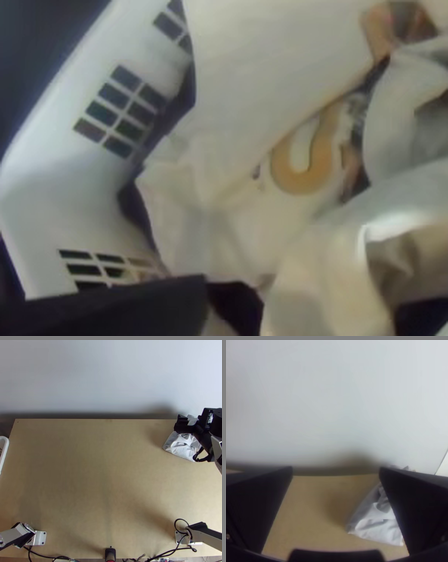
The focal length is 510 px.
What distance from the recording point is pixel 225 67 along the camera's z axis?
1.453ft

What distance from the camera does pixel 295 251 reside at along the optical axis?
1.000 ft

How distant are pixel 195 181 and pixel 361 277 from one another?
0.18 meters

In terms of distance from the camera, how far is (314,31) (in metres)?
0.41

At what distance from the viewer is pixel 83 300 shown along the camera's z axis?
78mm

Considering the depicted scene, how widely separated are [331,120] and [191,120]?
0.447 ft

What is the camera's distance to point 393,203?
0.832 ft

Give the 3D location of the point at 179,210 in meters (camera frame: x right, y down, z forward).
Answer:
(-0.041, 0.039, 0.465)

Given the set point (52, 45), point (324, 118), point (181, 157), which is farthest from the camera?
point (52, 45)

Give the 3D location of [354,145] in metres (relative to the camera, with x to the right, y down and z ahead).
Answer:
(0.090, -0.016, 0.347)

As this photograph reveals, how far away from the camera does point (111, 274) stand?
457 millimetres

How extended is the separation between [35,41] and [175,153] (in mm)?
456

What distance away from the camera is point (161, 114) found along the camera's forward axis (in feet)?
1.72

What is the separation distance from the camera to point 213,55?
1.500ft

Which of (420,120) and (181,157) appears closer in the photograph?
(420,120)

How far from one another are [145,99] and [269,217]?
0.20 meters

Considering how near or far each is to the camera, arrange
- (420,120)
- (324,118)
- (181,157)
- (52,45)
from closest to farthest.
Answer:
(420,120)
(324,118)
(181,157)
(52,45)

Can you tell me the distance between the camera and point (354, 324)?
0.29 meters

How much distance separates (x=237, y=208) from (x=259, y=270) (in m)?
0.05

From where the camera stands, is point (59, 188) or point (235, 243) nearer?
point (235, 243)

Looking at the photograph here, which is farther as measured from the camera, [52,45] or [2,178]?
[52,45]

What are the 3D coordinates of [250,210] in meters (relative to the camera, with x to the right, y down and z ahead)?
(0.020, 0.033, 0.391)

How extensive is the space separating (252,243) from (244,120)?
9.6 centimetres
